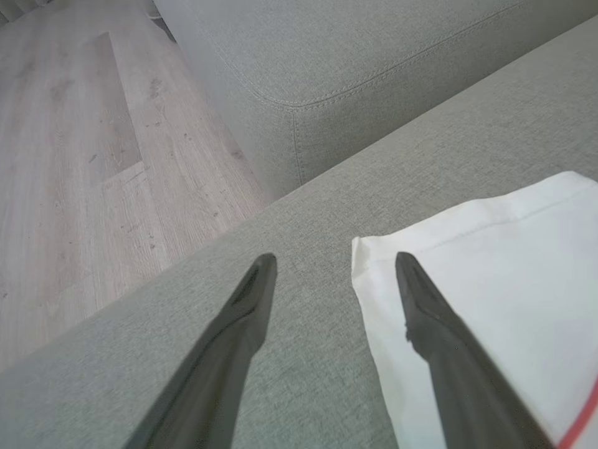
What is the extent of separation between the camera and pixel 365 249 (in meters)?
0.165

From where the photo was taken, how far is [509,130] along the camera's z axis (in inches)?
7.34

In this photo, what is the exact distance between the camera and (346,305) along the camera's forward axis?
0.494 feet

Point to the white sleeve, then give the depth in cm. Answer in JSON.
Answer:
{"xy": [514, 269], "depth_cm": 12.9}

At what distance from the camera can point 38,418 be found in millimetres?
177

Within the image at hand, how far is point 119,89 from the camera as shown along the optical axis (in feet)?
4.031

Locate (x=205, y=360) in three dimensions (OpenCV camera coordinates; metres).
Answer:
(-0.020, 0.030, 0.067)

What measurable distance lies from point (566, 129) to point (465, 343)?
7.38 inches

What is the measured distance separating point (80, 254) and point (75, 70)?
1.113 metres

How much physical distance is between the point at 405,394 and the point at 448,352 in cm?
6.8

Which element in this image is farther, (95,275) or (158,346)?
(95,275)

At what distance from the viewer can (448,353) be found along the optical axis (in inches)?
2.55

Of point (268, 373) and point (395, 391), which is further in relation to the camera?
point (268, 373)

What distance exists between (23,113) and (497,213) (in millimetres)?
1773

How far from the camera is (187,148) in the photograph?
0.905 m

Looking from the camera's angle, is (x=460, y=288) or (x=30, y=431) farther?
(x=30, y=431)

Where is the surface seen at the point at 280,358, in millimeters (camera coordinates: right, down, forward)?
(-9, 65, 147)

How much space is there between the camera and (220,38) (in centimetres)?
45.2
